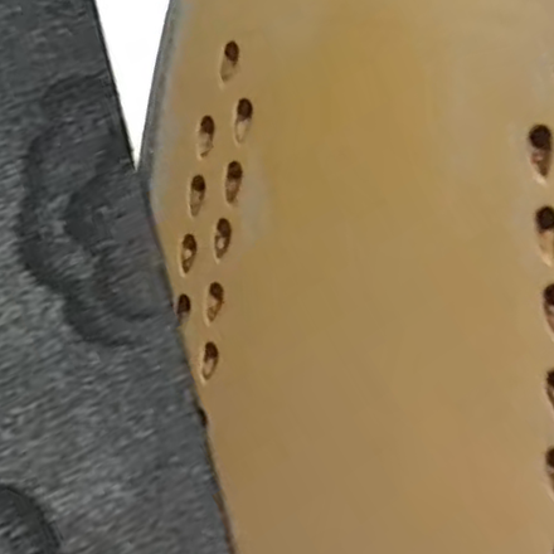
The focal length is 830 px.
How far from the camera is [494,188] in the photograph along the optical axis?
4.15 inches

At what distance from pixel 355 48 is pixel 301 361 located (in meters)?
0.050

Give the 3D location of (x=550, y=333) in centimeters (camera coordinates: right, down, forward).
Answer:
(3.5, 0.7, 10.5)

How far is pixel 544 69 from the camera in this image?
9.9 cm

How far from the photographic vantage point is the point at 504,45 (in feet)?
0.330

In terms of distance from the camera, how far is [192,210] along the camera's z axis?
14.4 cm

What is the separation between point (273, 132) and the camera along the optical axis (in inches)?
5.08

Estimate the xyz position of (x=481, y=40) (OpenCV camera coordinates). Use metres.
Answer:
(0.026, -0.030, 0.102)

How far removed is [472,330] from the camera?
0.112 meters

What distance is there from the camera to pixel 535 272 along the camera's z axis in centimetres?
10.5

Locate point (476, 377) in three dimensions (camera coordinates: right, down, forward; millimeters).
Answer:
(27, 14, 114)

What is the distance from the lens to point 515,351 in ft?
0.357

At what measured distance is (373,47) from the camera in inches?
4.49
